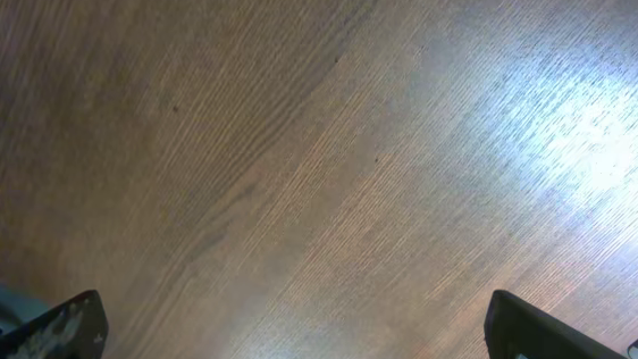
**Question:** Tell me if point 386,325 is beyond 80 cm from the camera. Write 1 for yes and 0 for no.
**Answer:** 0

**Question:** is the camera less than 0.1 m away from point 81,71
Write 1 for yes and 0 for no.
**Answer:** 0

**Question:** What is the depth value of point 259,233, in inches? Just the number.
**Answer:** 12.0

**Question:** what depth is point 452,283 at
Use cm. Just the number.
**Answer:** 33.0

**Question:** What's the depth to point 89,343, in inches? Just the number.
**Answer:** 3.3

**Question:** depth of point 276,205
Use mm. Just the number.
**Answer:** 296

